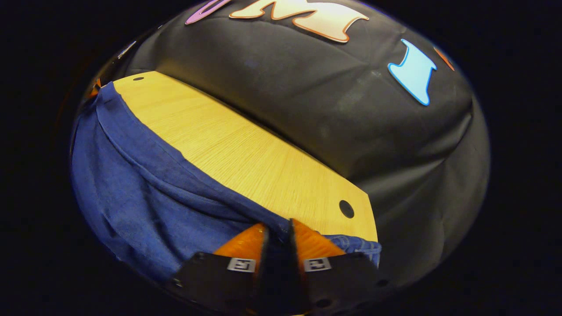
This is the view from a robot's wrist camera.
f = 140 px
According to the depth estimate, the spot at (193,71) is 10.8 inches from the camera.
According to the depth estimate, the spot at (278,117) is 13.3 inches from the camera.
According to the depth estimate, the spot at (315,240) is 3.7 inches from the camera.
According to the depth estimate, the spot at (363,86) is 9.3 inches from the camera.
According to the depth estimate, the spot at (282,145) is 13.7 inches from the camera.
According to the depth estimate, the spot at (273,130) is 14.4 inches from the camera.
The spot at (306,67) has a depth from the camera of 9.5 inches.
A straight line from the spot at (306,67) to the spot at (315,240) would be 13.6 inches long.
